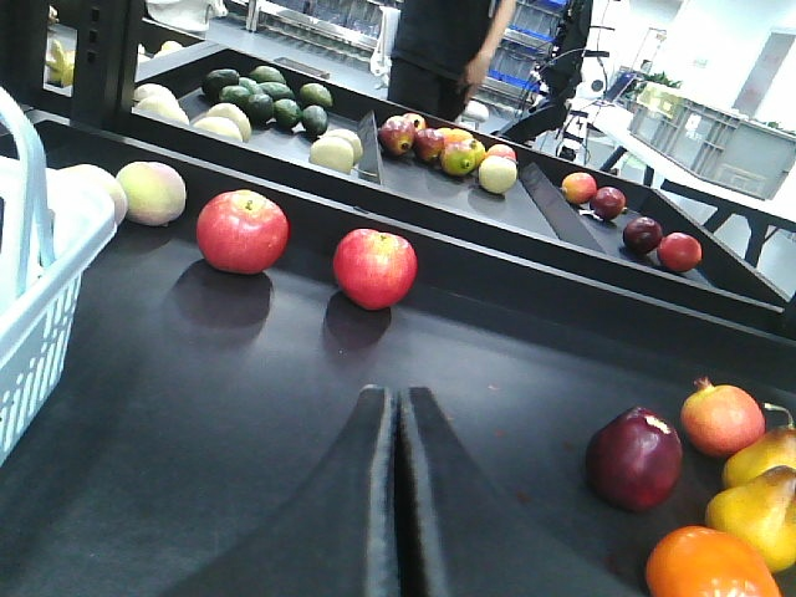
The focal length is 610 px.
What's the spacing between the jaw tips and the basket at <67, 229>? Reply in plain English. Answer: The gap between the jaw tips and the basket at <67, 229> is about 337 mm.
how far ahead along the gripper direction is the handle at <26, 205>
Reply in plain English. Answer: The approach depth from the fingertips to the handle at <26, 205> is about 179 mm.
Say whether the handle at <26, 205> is left of the gripper. Answer: Yes
